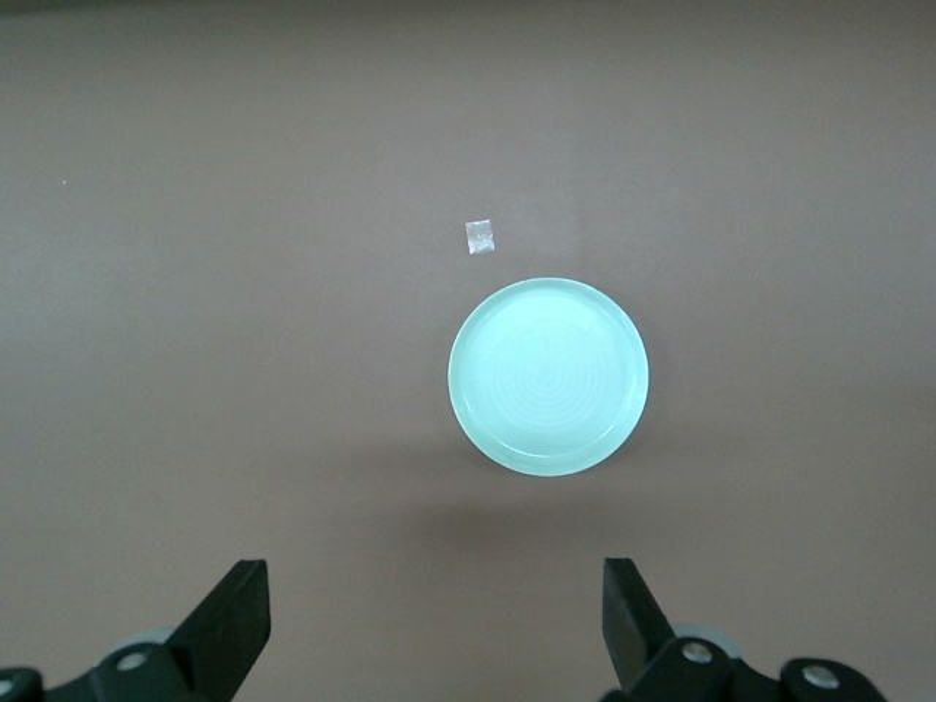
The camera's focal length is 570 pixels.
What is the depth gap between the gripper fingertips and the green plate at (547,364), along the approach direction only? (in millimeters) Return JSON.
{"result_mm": 370}

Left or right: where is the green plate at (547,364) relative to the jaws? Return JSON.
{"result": "right"}

